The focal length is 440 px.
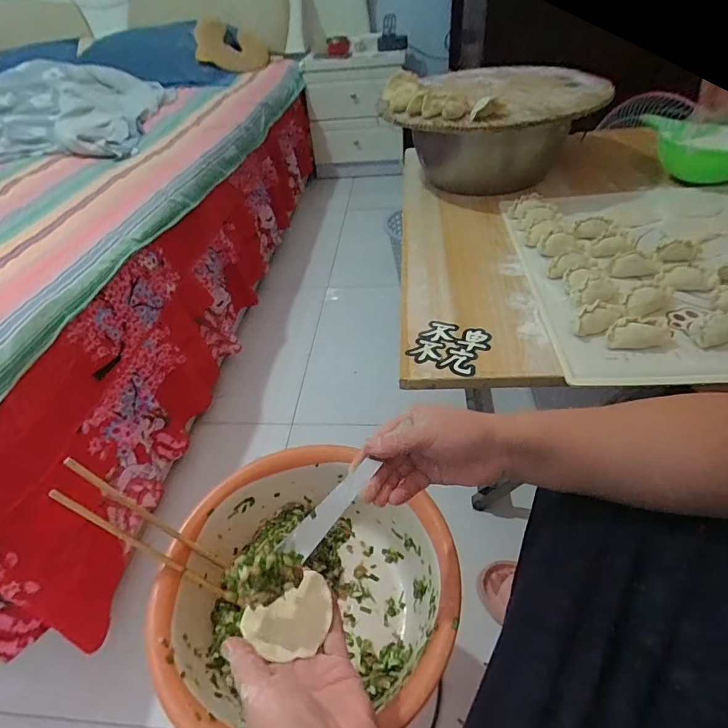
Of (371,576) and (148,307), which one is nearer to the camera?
(371,576)

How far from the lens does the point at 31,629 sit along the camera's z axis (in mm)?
653

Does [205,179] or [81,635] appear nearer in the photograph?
[81,635]

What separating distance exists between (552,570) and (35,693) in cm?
87.2

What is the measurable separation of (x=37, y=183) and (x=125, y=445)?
773 millimetres

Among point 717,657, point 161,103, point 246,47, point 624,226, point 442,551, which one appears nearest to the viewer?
point 717,657

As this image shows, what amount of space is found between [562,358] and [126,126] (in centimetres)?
140.9

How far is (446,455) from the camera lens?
0.355 meters

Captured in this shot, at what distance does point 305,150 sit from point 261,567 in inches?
83.26

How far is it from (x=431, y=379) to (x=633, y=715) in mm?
283

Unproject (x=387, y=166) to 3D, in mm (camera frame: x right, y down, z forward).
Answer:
(112, -959, 2143)

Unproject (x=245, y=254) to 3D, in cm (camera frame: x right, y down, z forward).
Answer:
(-35.8, -33.1, 133.6)

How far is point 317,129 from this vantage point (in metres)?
2.129

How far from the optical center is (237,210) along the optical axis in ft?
4.348

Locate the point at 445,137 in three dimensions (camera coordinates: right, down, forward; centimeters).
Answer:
(11.8, -32.6, 63.7)

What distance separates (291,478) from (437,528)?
0.611 feet

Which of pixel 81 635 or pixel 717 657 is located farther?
pixel 81 635

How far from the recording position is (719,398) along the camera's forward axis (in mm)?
350

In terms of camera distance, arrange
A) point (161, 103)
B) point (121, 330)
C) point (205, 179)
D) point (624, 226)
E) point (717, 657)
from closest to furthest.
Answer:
point (717, 657) < point (624, 226) < point (121, 330) < point (205, 179) < point (161, 103)

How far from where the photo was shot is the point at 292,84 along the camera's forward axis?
1.855 meters

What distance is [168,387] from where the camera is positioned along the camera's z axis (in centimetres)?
102.2

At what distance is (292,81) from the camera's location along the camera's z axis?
1.855m

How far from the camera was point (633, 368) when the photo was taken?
42.3cm
